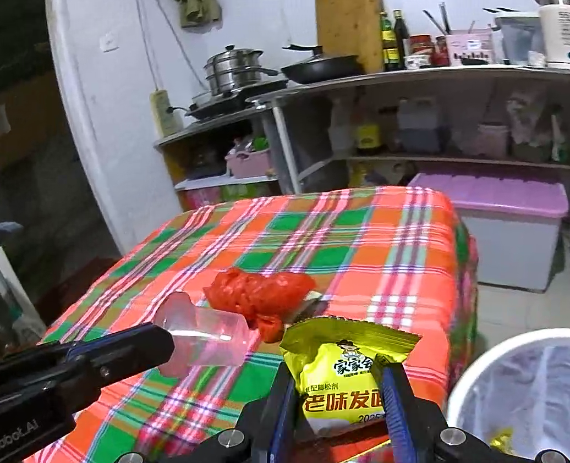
Between the spot at 461,12 and the spot at 488,119, how far is it (cm)? Round it. Tell me briefly.
45 cm
Are the camera and the spot at 93,55 more than 60 cm apart?
yes
Distance, the spot at 103,447 to the spot at 93,55 (cm)? Round it. Answer in a sentence.
It comes to 161 cm.
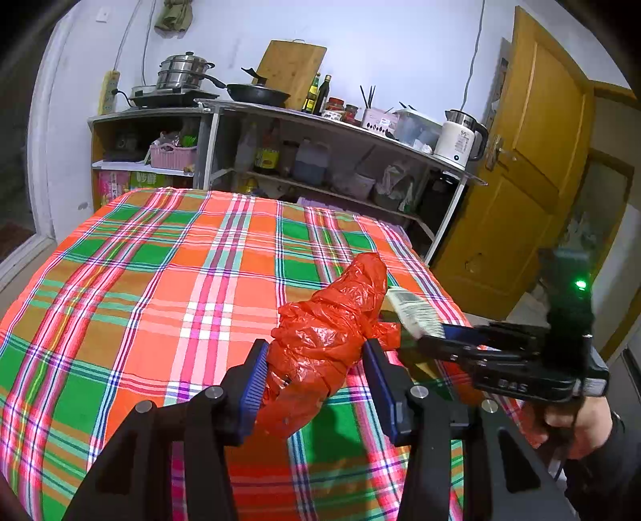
Between the spot at 295,451 and the spot at 462,114, how far is it (cm)? Round it. Tell me briefly.
110 cm
Are the camera and the spot at 443,238 more than 70 cm apart?
yes
Distance, the spot at 235,105 to the spot at 443,238 (cm)? Round it. Answer in a sentence.
It comes to 112 cm.
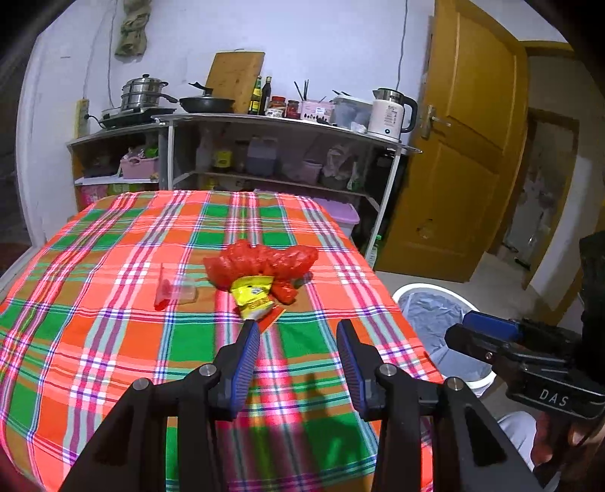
Between the spot at 132,364 and the spot at 131,263, how far is it (cm)? Round it. Tell me briefly.
16 cm
Are the camera and the spot at 335,243 more than 20 cm apart?
yes
Distance, the spot at 330,184 to the spot at 352,262 (cm)? Round it. Answer in a sentence.
It comes to 97 cm.
